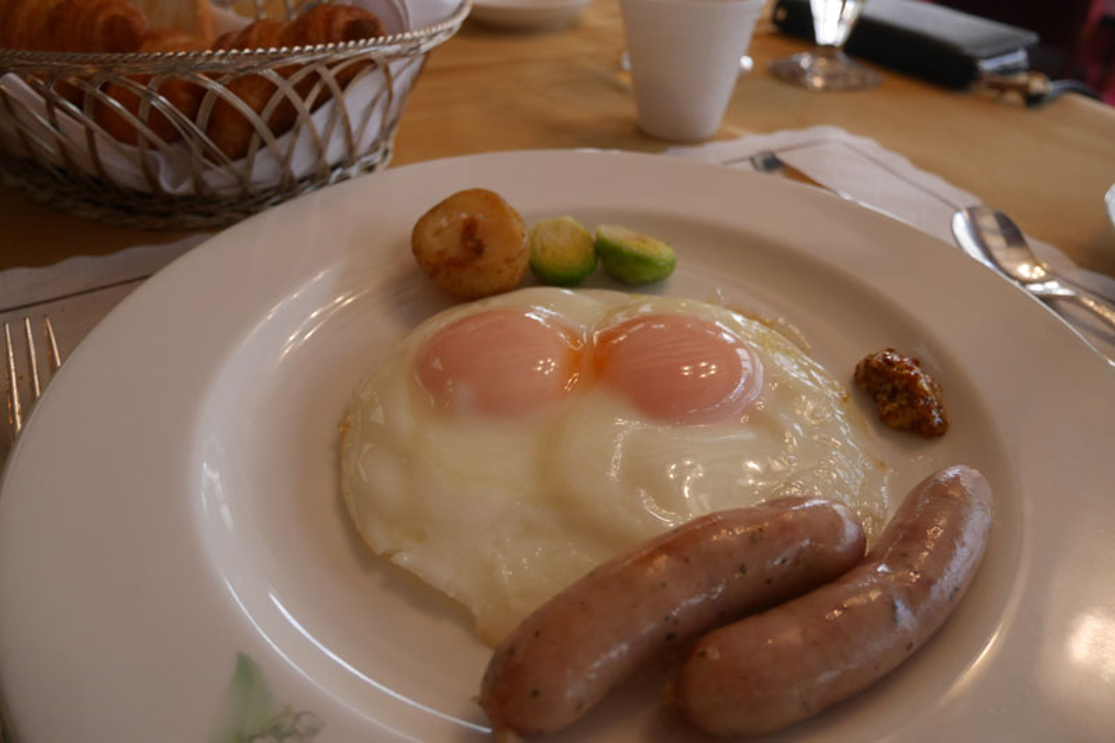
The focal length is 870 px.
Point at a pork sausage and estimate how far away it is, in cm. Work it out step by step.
Pixel: (661, 605)
Edges: (480, 700), (845, 508)
Size in the image = sqrt((845 - 480)**2 + (700 - 508)**2) = 412 px
Actual size ~ 8.3 cm
Distance = focal length * actual size / size in the image = 870 * 8.3 / 412 = 17.5 cm
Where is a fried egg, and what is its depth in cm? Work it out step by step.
Pixel: (584, 438)
Edges: (342, 471), (848, 404)
Size in the image = sqrt((848 - 342)**2 + (471 - 404)**2) = 510 px
Actual size ~ 13.3 cm
Distance = focal length * actual size / size in the image = 870 * 13.3 / 510 = 22.7 cm
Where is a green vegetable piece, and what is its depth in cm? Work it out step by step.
Pixel: (633, 255)
Edges: (597, 240), (672, 271)
Size in the image = sqrt((672 - 597)**2 + (271 - 240)**2) = 81 px
Actual size ~ 2.6 cm
Distance = focal length * actual size / size in the image = 870 * 2.6 / 81 = 27.9 cm
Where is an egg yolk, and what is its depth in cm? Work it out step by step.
Pixel: (679, 368)
Edges: (597, 349), (760, 386)
Size in the image = sqrt((760 - 597)**2 + (386 - 349)**2) = 167 px
Actual size ~ 4.6 cm
Distance = focal length * actual size / size in the image = 870 * 4.6 / 167 = 24.0 cm
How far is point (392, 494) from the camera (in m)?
0.217
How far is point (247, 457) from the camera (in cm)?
22.8
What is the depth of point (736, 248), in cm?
30.1
